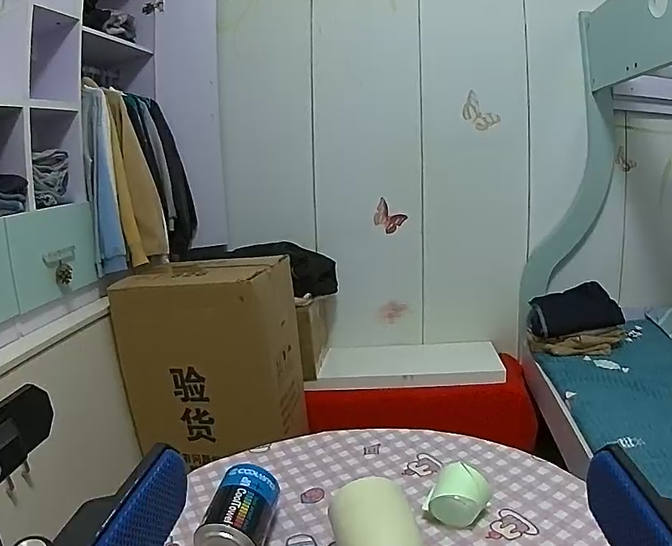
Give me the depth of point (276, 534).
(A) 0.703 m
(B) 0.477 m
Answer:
(B)
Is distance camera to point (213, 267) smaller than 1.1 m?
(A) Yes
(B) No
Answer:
(B)
